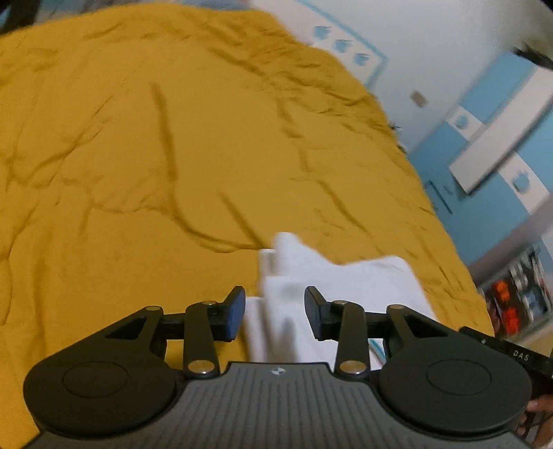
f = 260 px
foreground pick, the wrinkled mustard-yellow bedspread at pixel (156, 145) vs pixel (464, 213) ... wrinkled mustard-yellow bedspread at pixel (156, 145)
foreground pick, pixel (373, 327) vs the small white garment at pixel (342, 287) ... pixel (373, 327)
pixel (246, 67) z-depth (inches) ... 30
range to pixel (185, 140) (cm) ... 31
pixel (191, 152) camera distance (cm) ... 30
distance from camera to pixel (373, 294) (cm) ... 24
